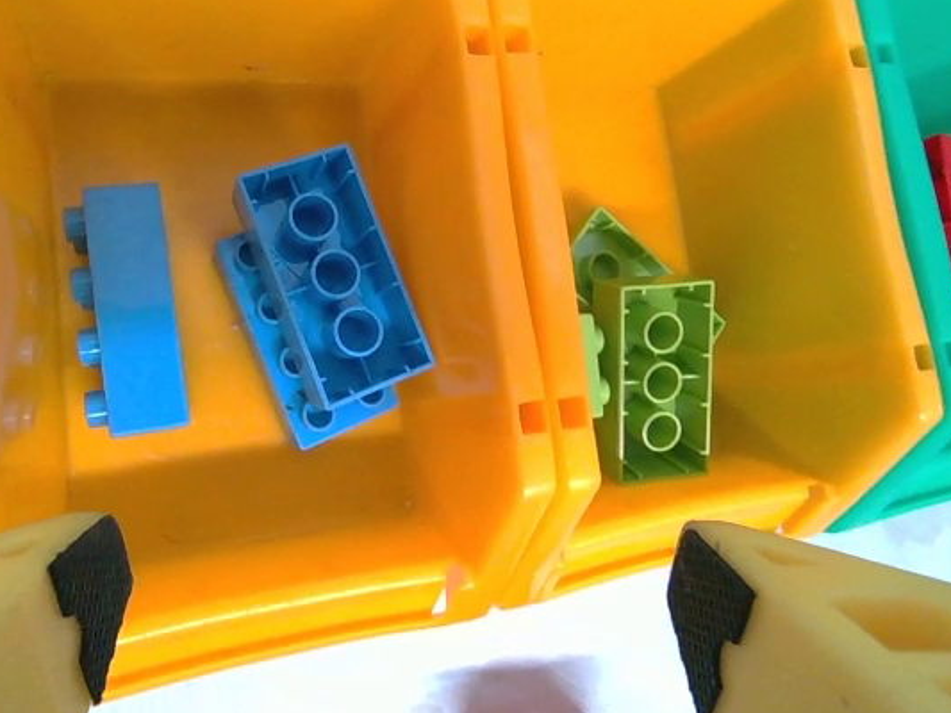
Question: What's the horizontal offset of the green bin near (894, 77) from the tool tip in this view in m?
Answer: right by 0.147m

Question: How far should the end effector advance along its axis to be level with the green bin near (894, 77) in m?
Answer: 0.145m

Question: on the wrist cam picture how far up or down is the green bin near (894, 77) from where the fingers aim
Give it in m.
Answer: up by 0.040m

